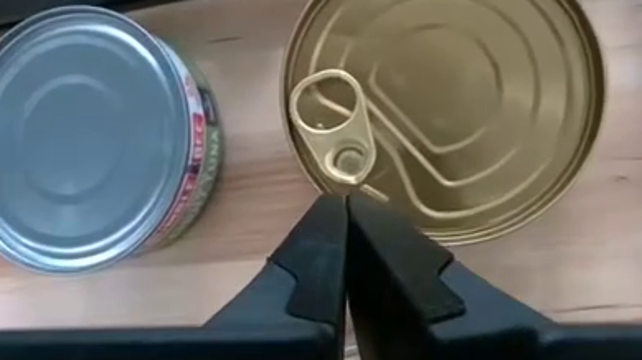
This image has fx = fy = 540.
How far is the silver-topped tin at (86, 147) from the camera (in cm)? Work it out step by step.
True size: about 8.6 cm
Endpoints: (36, 14), (128, 256)
Size in the image = sqrt((128 - 36)^2 + (256 - 14)^2) = 259 px
Distance from the camera = focal length * true size / size in the image = 540 * 8.6 / 259 = 17.9 cm
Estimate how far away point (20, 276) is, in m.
0.21
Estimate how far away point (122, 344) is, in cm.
3.5
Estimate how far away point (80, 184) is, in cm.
17.0
